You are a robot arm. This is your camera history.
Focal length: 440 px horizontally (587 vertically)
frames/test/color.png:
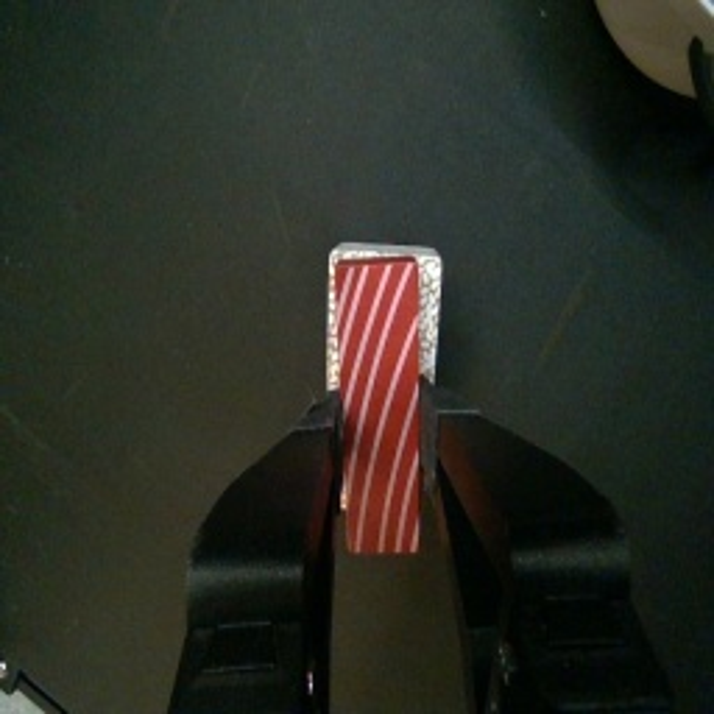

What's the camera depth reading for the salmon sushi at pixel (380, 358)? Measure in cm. It's about 13.0 cm away.
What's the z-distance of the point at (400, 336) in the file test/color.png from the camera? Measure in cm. The depth is 12.9 cm.
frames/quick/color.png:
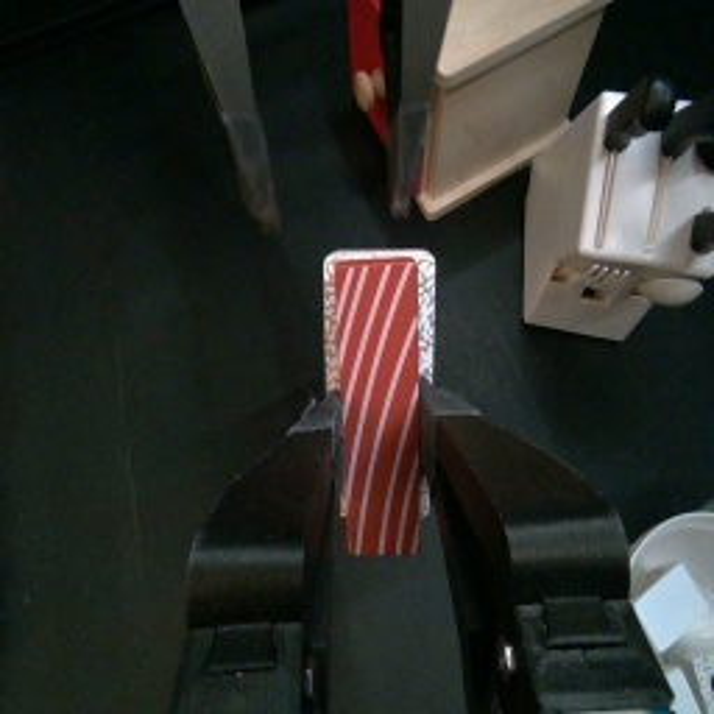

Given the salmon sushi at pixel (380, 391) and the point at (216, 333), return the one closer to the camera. Pretty sure it's the salmon sushi at pixel (380, 391).
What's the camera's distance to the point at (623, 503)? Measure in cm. Approximately 27.6 cm.
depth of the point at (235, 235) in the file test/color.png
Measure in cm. Looks like 18.1 cm.
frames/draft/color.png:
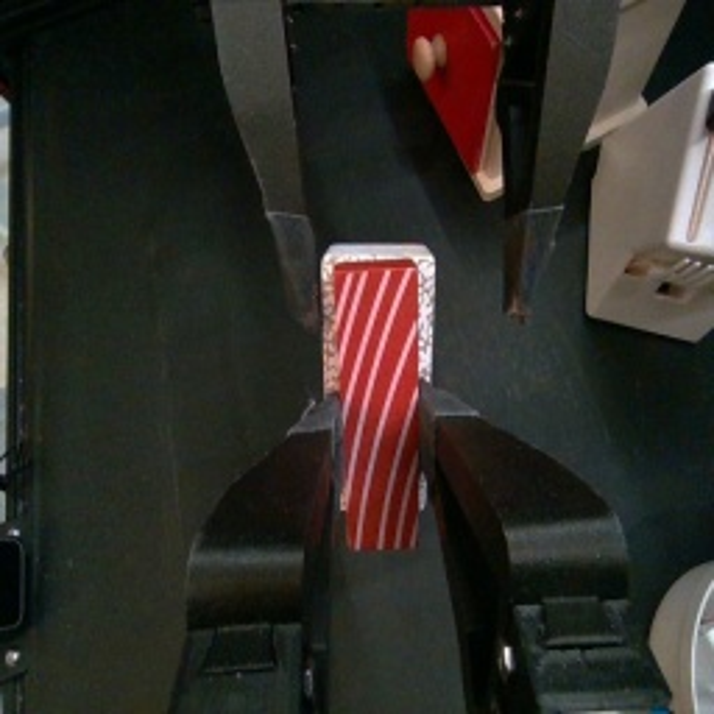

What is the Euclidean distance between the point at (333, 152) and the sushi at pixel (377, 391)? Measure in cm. Estimated: 27.3 cm.
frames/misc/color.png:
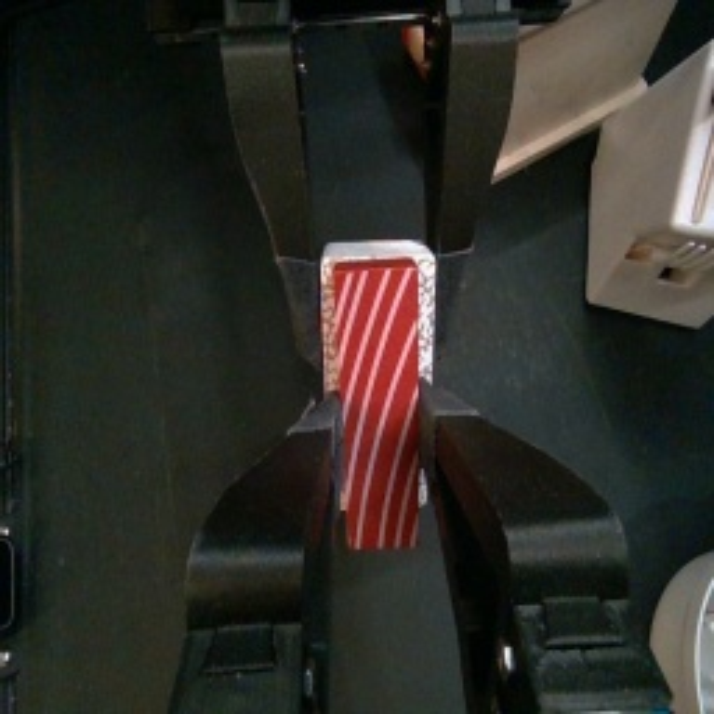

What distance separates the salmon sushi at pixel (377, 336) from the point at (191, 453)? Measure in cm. Somewhere around 20.5 cm.
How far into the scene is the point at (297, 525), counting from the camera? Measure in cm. It's 7.8 cm away.
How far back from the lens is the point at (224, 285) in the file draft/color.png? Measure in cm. Depth: 33.6 cm.
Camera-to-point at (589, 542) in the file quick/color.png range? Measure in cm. Roughly 7.2 cm from the viewpoint.
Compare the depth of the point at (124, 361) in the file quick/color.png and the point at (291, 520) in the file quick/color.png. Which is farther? The point at (124, 361) in the file quick/color.png, it's more distant.
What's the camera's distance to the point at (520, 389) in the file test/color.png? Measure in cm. Maybe 17.0 cm.
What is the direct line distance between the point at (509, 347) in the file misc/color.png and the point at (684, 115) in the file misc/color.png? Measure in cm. 13.1 cm
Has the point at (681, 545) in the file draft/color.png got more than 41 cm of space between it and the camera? no
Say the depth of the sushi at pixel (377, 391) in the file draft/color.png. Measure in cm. It's 12.7 cm away.
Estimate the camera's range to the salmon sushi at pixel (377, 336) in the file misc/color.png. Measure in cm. Looks like 12.8 cm.
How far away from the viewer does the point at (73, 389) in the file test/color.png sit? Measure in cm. The camera is 20.4 cm from the point at (73, 389) in the file test/color.png.
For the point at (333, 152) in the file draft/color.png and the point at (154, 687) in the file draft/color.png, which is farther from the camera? I think the point at (333, 152) in the file draft/color.png.
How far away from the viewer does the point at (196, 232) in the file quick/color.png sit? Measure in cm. It's 36.9 cm away.
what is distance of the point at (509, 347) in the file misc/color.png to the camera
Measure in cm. Around 29.0 cm.
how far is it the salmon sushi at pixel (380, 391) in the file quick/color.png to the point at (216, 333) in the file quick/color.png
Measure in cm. Looks like 23.5 cm.
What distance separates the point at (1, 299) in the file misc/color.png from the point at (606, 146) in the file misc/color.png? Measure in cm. The distance is about 44.9 cm.
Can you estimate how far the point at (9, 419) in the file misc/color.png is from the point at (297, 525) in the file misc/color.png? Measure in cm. Around 32.6 cm.
